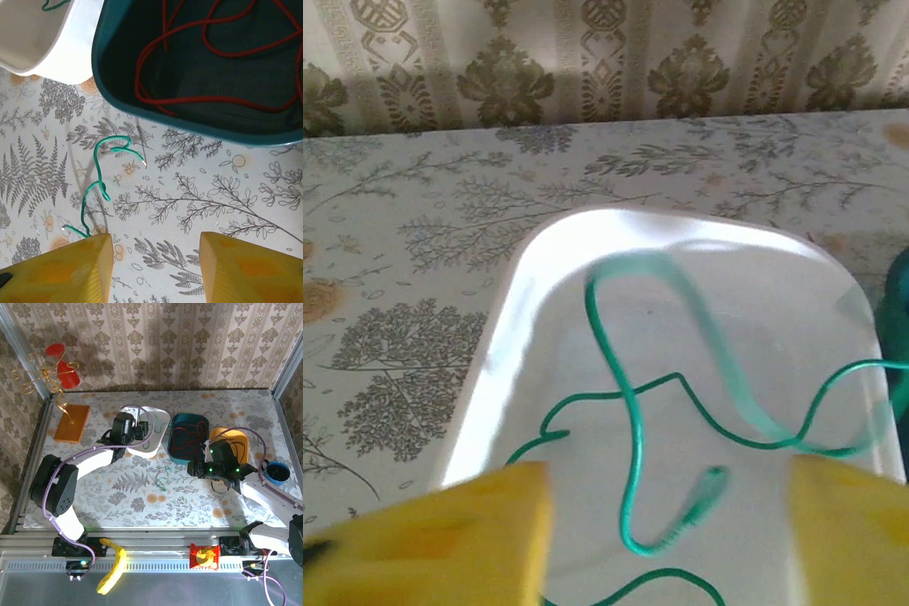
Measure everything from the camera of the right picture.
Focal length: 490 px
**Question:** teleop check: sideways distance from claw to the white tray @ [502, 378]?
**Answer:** left by 0.067m

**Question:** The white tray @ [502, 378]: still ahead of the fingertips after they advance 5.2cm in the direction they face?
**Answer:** yes

